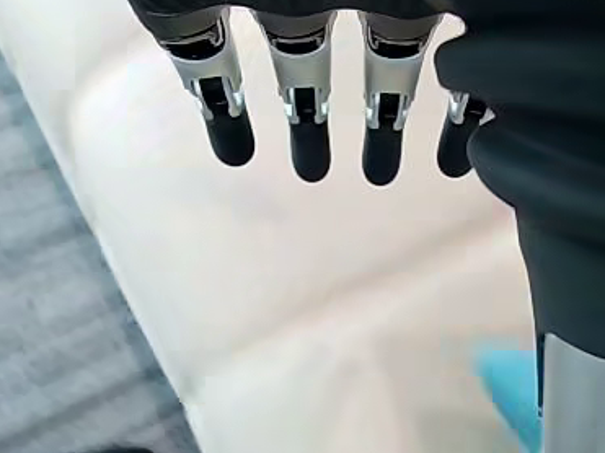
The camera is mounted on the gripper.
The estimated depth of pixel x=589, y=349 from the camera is 6.1 cm.
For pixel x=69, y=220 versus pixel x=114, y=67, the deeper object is pixel x=69, y=220.
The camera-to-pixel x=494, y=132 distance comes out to 6.4 cm.
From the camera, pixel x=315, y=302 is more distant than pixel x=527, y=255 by 18.0 cm.
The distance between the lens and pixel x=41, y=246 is 61.6 cm.
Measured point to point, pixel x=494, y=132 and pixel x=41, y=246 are 64.0 cm apart.
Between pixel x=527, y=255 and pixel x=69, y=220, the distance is 64.5 cm.
